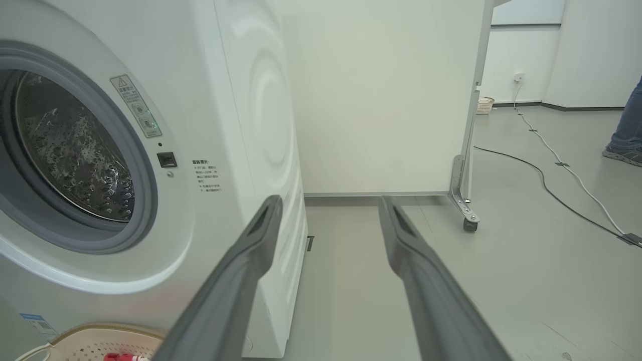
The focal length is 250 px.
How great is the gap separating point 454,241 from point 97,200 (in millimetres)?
1041

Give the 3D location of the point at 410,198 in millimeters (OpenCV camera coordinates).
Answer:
(415, 14, 1122)

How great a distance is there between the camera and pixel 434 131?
88.2cm

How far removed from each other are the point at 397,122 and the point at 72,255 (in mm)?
928

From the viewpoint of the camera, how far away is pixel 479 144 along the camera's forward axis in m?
1.757

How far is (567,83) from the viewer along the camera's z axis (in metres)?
2.525

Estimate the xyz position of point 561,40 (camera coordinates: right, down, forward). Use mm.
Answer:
(2565, -1622, 2460)

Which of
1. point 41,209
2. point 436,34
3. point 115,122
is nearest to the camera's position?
point 115,122

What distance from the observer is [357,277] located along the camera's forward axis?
73.4cm

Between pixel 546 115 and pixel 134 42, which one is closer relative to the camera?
pixel 134 42

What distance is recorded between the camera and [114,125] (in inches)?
12.36

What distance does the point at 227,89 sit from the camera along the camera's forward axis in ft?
1.014

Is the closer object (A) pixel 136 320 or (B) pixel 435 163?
(A) pixel 136 320

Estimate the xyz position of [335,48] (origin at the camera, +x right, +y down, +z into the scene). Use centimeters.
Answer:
(5.0, -46.4, 78.2)

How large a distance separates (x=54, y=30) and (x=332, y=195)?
2.813 feet

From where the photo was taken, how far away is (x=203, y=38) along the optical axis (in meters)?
0.261

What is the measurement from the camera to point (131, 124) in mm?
317

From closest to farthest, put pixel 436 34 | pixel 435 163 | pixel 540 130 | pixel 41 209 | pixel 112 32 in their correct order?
1. pixel 112 32
2. pixel 41 209
3. pixel 436 34
4. pixel 435 163
5. pixel 540 130

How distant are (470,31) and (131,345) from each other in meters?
1.197

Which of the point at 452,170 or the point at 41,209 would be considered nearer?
the point at 41,209

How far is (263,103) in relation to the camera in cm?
44.7

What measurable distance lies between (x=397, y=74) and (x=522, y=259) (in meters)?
0.709

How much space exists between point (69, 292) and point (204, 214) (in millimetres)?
368
